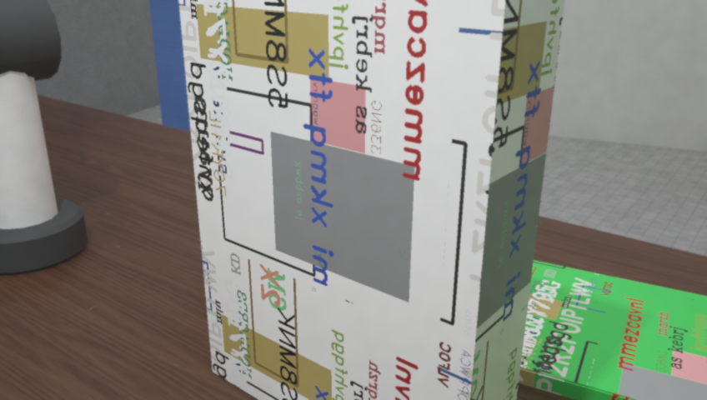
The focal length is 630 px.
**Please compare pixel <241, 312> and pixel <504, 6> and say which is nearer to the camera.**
The closer one is pixel <504, 6>.

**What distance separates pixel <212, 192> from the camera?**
Approximately 35.9 cm.

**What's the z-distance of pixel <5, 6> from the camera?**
The depth is 49.1 cm.

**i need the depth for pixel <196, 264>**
About 55.7 cm.

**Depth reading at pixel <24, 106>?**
Roughly 51.9 cm from the viewpoint.

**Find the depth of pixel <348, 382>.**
33.0 cm from the camera.

